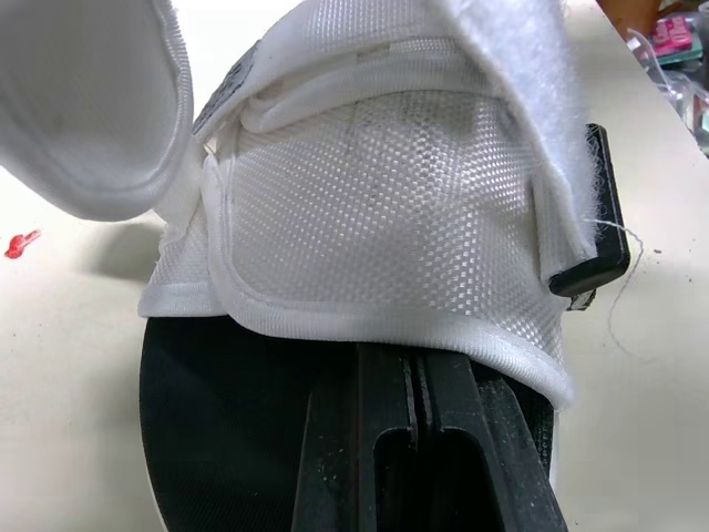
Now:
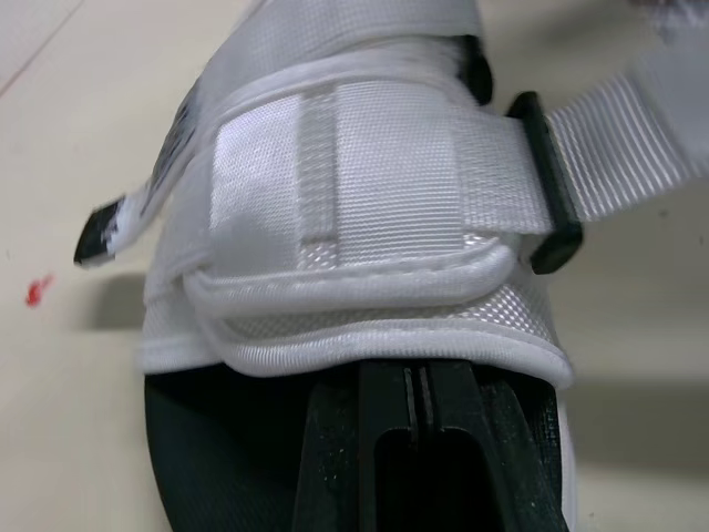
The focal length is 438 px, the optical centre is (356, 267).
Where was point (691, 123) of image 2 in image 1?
out of view
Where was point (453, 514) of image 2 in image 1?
on the gripper
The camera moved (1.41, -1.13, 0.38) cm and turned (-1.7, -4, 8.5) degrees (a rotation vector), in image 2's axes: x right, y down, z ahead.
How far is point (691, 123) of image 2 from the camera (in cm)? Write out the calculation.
Match in image 1: out of view, so can't triangulate
Depth by eye ≈ 6.5 cm
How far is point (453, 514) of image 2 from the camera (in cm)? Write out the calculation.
Match in image 1: it moves with the camera, so can't triangulate
Depth by eye ≈ 6.1 cm
